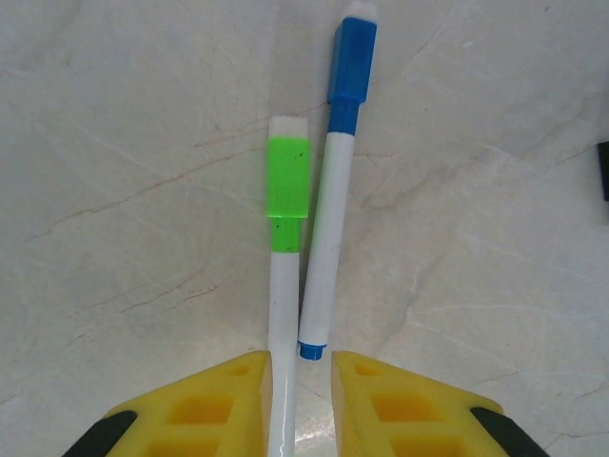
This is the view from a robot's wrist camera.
Query: teleop check: sideways distance from claw to the blue cap seen at (356,33), in cm?
Result: right by 1.7 centimetres
Query: Work out how far the gripper fingertips are from the pen seen at (288,151). Report lengths in cm.
Result: 6.2 centimetres
Query: Robot self-check: advance 10 centimetres in gripper direction; still short of the blue cap seen at (356,33)? Reply YES or NO.
Result: NO
Query: Would the jaws have to travel up or down in the wrist-cam image to be aimed directly at the blue cap seen at (356,33)?
Result: up
